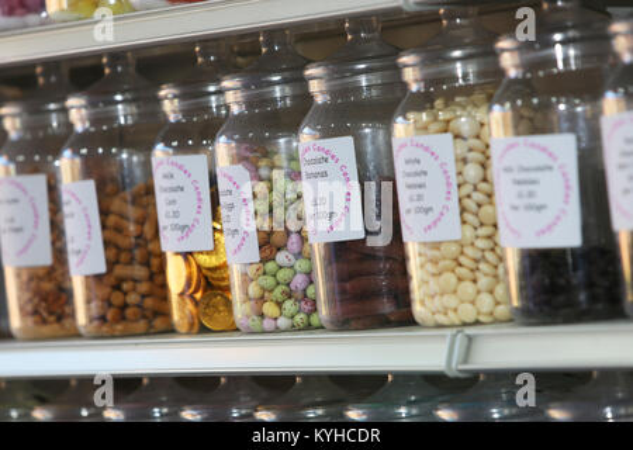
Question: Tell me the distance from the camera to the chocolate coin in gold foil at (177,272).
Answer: 1.6 m.

